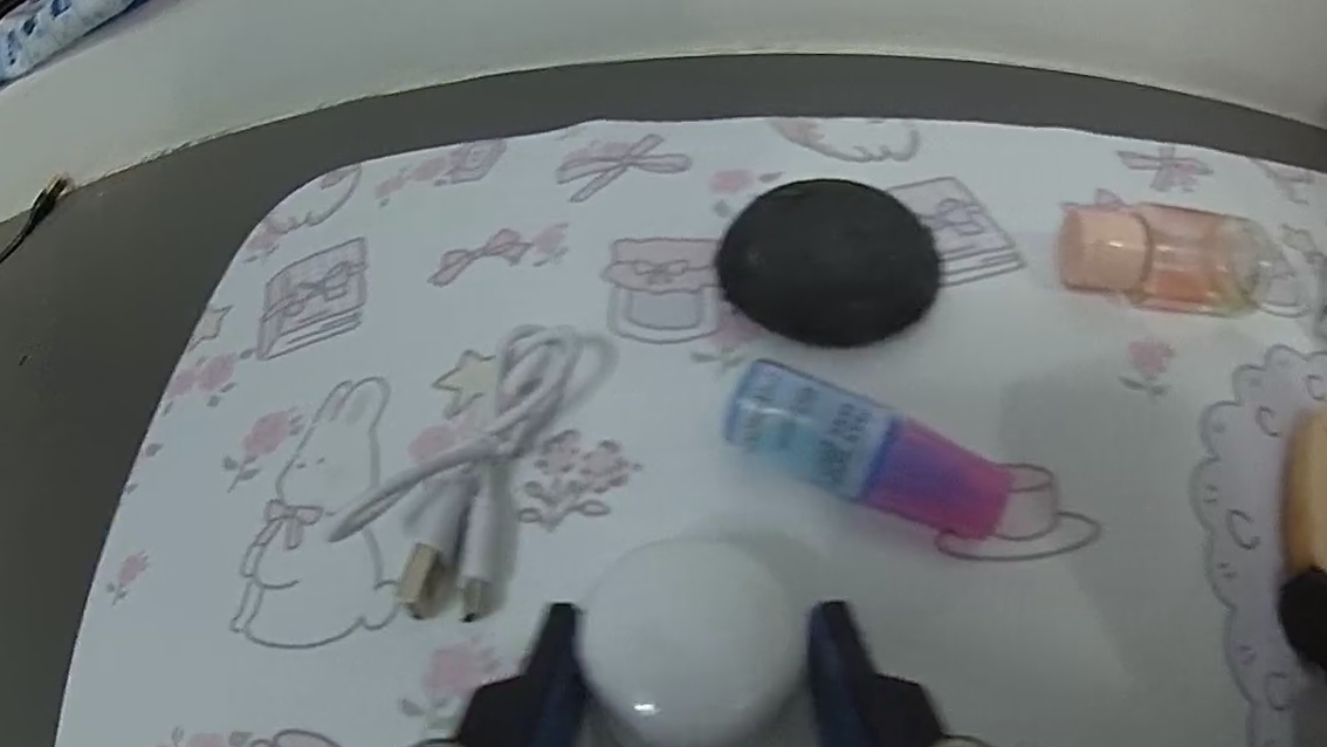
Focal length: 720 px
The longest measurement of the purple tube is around 6cm.
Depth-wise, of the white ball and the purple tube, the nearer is the white ball.
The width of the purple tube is 2cm.
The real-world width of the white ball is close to 3cm.
